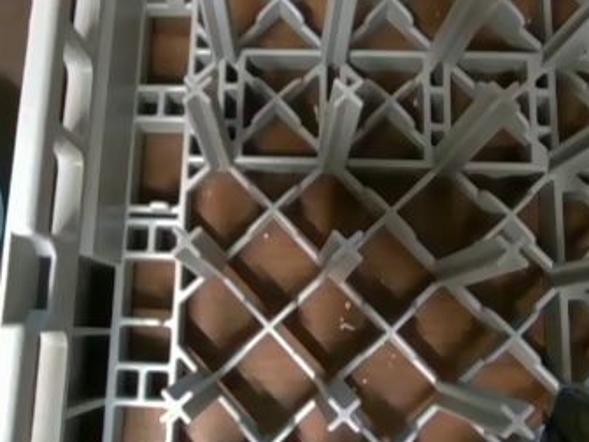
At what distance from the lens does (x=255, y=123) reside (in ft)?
0.898

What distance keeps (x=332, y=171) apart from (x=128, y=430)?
155 millimetres

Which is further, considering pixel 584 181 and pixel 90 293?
pixel 584 181

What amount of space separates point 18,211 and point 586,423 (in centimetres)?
16.6

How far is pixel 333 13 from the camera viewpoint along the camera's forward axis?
23.5 centimetres

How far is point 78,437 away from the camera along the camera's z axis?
0.233m

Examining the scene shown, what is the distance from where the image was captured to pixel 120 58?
253 mm

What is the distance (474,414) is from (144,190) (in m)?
0.179

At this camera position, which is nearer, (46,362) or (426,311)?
(46,362)

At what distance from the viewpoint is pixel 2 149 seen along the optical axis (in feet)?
0.934

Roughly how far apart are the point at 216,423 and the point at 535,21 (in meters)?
0.249

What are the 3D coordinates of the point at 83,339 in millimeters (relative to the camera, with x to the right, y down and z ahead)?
(-89, 50, 233)

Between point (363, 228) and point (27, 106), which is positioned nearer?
point (27, 106)

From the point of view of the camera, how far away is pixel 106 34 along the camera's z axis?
0.239 meters

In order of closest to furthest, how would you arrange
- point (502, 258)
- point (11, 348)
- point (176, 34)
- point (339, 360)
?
point (11, 348) < point (502, 258) < point (339, 360) < point (176, 34)

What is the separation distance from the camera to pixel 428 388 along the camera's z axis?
0.268 meters

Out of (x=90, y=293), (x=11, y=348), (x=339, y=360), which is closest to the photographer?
(x=11, y=348)

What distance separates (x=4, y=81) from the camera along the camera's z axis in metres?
0.292

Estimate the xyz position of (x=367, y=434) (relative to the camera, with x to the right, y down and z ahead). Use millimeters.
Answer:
(31, 93, 248)

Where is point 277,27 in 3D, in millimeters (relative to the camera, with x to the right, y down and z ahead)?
(-9, -99, 292)

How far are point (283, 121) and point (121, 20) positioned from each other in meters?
0.089

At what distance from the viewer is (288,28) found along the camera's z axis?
292 mm
